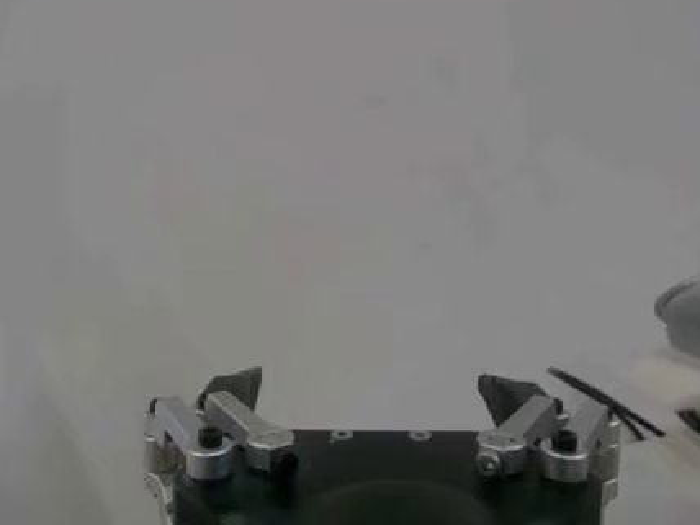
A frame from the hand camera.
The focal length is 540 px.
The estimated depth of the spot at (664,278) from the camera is 25 inches.
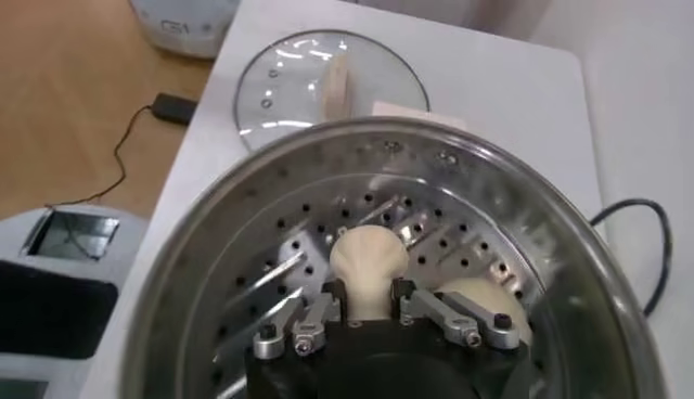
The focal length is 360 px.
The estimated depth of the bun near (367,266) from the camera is 9 inches.
